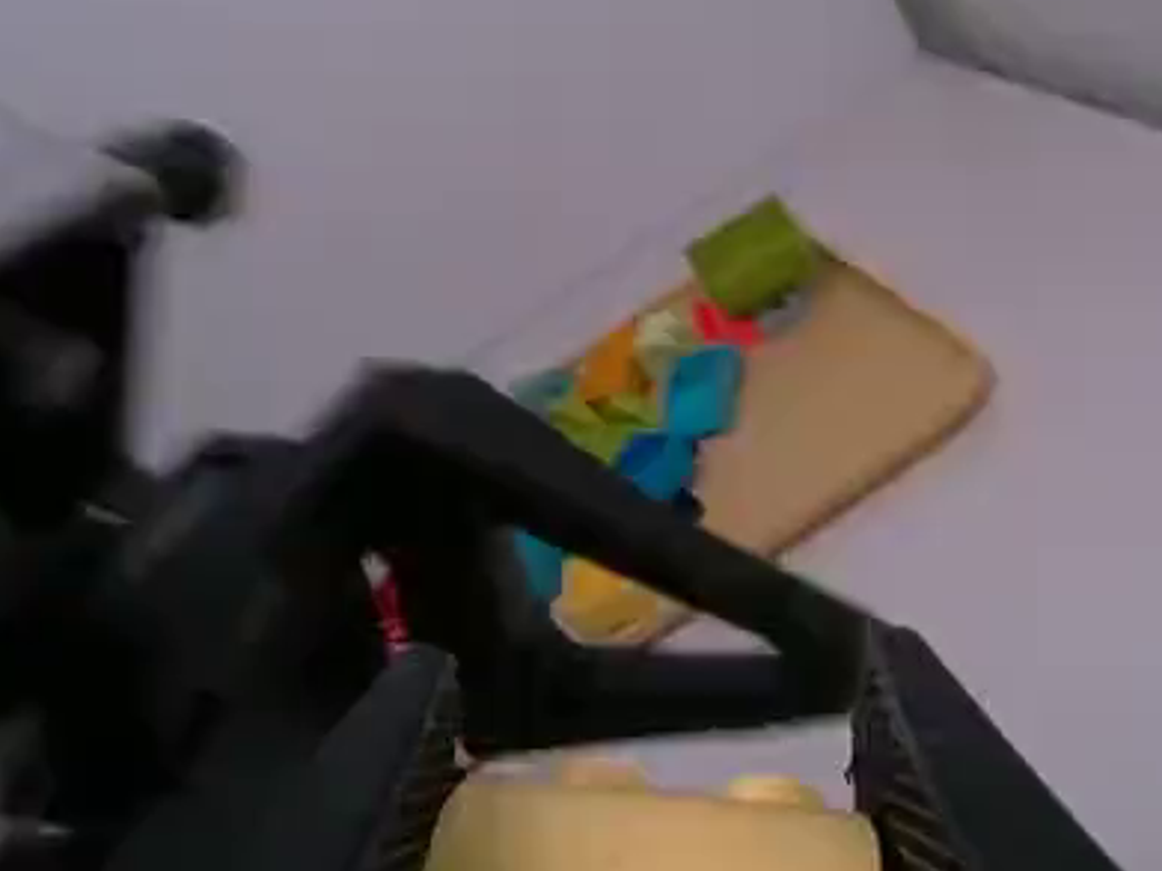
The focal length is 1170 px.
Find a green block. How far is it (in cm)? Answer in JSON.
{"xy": [747, 263], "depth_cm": 64.9}
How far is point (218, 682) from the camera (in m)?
0.139
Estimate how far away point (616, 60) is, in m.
0.824
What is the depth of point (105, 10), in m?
0.735
